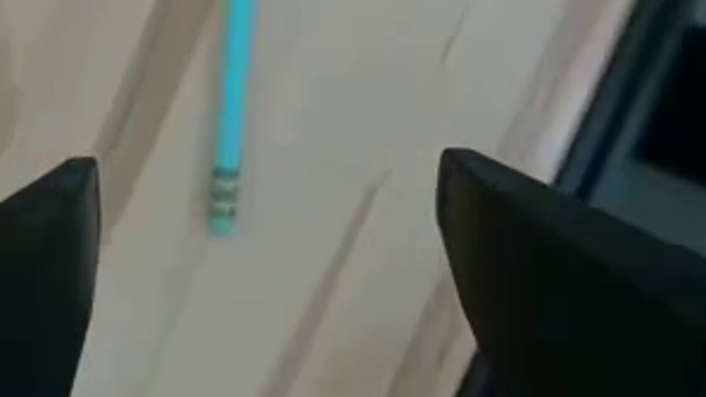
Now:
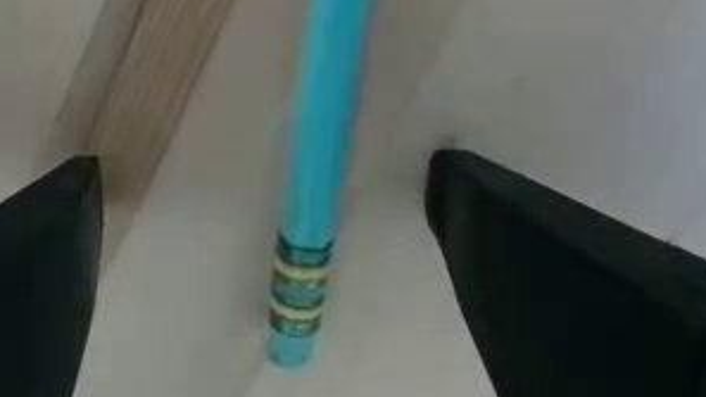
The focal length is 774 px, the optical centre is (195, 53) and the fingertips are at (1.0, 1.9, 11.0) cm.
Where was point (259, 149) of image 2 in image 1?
[202, 123]
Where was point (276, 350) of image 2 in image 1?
[213, 228]
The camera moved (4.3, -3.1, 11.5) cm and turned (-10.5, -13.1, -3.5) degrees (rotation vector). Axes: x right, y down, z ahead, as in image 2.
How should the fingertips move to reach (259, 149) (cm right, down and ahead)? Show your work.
In image 1: (202, 123)
Lens distortion: small
Without the rotation = (202, 123) rotated by (10.5, 13.1, 3.5) degrees = (383, -14)
Parallax in y = -14 − 149 = -163 px
Pixels from centre = -14 − 53 = -67 px
Depth = (focal length × move down − pixels from centre × move ahead) ÷ parallax = (774 × (-3.1) − (-67) × 11.5) ÷ (-163) = (-2399.4 − (-770.5)) ÷ (-163) = -1628.9 ÷ (-163) = 10.0 cm
Right of the camera = (x − centre x) × depth ÷ focal length = (259 − 195) × 10.0 ÷ 774 = 0.8 cm
Down from the camera = (y − centre y) × depth ÷ focal length = (149 − 53) × 10.0 ÷ 774 = 1.2 cm
From the fingertips = (right, down, depth) − fingertips = (0.8, 1.2, 10.0) − (1.0, 1.9, 11.0) = (-0.2, -0.7, -1.0) cm
Between the fingers? yes
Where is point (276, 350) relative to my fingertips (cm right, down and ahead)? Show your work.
In image 1: (213, 228)
Lens distortion: small
Without the rotation = (213, 228) rotated by (10.5, 13.1, 3.5) degrees = (385, 92)
Parallax in y = 92 − 350 = -258 px
Pixels from centre = 92 − 53 = 39 px
Depth = (focal length × move down − pixels from centre × move ahead) ÷ parallax = (774 × (-3.1) − 39 × 11.5) ÷ (-258) = (-2399.4 − 448.5) ÷ (-258) = -2847.9 ÷ (-258) = 11.0 cm
Right of the camera = (x − centre x) × depth ÷ focal length = (276 − 195) × 11.0 ÷ 774 = 1.2 cm
Down from the camera = (y − centre y) × depth ÷ focal length = (350 − 53) × 11.0 ÷ 774 = 4.2 cm
From the fingertips = (right, down, depth) − fingertips = (1.2, 4.2, 11.0) − (1.0, 1.9, 11.0) = (0.2, 2.3, 0.0) cm
Between the fingers? no
